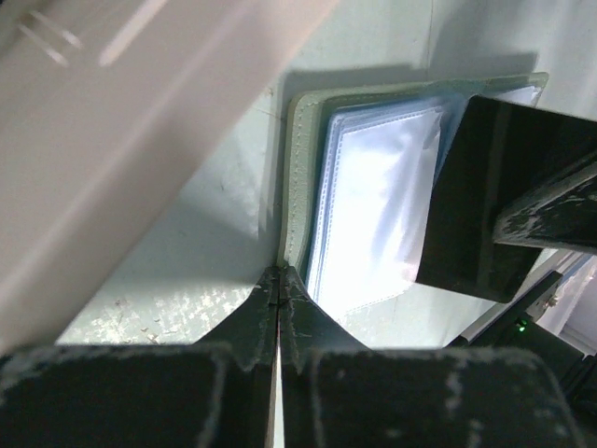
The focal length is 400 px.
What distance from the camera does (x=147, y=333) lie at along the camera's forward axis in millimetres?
126

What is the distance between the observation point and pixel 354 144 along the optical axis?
0.445ft

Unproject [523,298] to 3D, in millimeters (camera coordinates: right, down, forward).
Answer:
(231, 76, 418)

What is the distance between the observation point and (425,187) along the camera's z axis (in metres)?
0.17

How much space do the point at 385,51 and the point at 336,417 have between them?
0.422 ft

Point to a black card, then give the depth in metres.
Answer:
(492, 205), 0.170 metres

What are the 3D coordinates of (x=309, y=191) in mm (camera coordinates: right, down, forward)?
(4, -11, 139)

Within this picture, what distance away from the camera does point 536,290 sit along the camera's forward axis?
1.394ft

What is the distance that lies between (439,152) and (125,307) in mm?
131

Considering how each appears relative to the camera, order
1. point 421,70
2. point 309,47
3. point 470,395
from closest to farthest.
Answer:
point 470,395, point 309,47, point 421,70

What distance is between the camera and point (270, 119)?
0.12 metres

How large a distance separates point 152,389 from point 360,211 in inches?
5.03

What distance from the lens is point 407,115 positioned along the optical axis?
14.4cm

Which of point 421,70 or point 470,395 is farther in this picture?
point 421,70

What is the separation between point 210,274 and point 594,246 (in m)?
0.14

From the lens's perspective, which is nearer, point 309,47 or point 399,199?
point 309,47

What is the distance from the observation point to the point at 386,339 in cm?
24.9

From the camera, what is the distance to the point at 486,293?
7.23 inches
